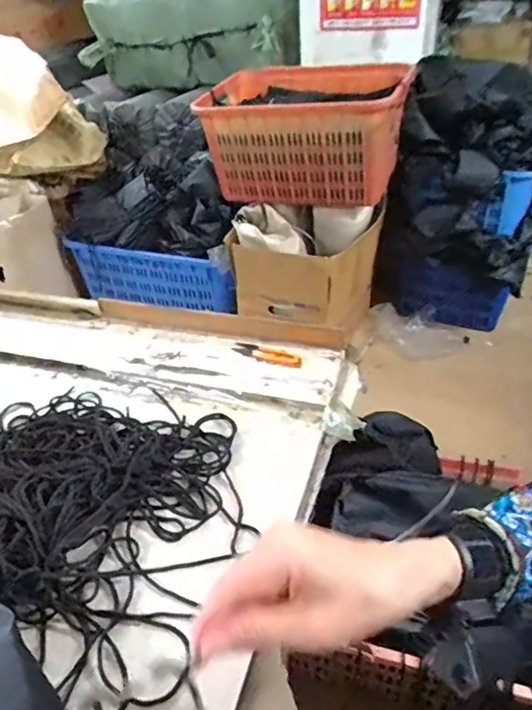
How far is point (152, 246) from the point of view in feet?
5.73

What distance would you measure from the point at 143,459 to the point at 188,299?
1278 mm

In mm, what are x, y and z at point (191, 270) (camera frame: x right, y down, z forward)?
(-235, -265, 1707)

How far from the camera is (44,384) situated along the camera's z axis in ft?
2.35

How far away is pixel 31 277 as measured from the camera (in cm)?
181.1

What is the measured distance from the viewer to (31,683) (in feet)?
1.23

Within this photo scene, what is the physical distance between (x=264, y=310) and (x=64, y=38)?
5.144 feet

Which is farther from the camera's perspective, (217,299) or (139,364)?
(217,299)

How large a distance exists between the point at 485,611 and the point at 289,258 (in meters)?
1.24

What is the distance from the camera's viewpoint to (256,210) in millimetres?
1640

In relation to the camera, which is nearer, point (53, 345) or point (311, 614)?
point (311, 614)

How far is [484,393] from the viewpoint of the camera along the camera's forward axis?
5.860 feet

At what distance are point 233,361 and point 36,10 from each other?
2.19m

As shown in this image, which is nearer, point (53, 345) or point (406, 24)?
point (53, 345)

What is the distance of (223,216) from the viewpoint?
5.863 feet

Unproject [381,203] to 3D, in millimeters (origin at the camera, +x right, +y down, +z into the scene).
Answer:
(361, -471, 1685)

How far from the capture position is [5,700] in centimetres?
35.8

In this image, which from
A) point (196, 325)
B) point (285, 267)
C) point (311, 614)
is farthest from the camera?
point (285, 267)

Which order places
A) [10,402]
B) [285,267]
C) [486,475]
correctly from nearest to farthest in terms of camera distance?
1. [10,402]
2. [486,475]
3. [285,267]

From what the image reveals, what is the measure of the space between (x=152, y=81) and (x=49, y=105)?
491 mm

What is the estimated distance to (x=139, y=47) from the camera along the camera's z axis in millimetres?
1947

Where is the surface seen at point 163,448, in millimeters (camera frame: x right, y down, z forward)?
(-113, 103, 594)

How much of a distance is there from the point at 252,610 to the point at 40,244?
178.6 centimetres
